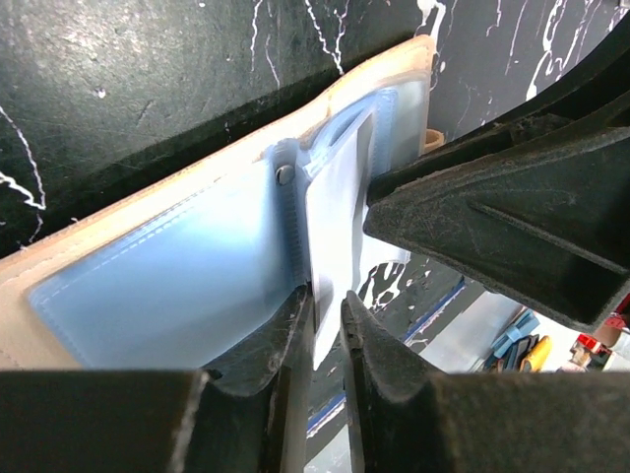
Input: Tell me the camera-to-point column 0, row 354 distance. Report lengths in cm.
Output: Somewhere near 9.5 cm.
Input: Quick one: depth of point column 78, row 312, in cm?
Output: 10.3 cm from the camera.
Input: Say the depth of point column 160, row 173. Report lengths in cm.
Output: I'd say 10.6 cm.
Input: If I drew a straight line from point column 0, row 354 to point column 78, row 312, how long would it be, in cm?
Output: Best guess: 1.7 cm.
